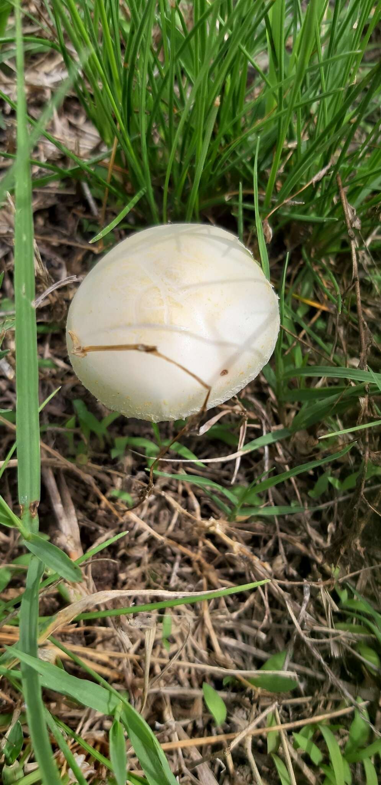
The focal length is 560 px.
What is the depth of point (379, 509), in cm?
29.2
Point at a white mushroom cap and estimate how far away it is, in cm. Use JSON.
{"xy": [174, 319], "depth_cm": 21.8}
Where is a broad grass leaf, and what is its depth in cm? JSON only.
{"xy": [54, 558], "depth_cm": 19.4}
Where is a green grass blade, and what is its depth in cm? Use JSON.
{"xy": [26, 419], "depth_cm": 19.4}
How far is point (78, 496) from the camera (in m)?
0.312
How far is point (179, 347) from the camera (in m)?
0.217
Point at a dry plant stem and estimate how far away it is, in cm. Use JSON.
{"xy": [265, 729], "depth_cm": 26.2}
